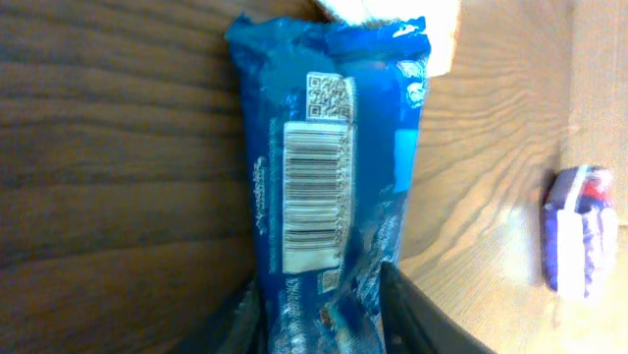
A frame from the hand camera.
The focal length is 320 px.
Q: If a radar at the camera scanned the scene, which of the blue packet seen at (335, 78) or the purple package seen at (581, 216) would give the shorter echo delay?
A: The blue packet.
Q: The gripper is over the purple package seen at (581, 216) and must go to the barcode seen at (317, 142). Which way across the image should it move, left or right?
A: Left.
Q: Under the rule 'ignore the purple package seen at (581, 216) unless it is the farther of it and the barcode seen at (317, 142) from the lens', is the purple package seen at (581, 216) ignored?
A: No.
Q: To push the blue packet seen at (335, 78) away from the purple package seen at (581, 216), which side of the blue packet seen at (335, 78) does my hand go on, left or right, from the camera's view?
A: Right.
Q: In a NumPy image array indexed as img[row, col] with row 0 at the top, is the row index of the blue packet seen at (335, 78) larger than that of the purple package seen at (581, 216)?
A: No.
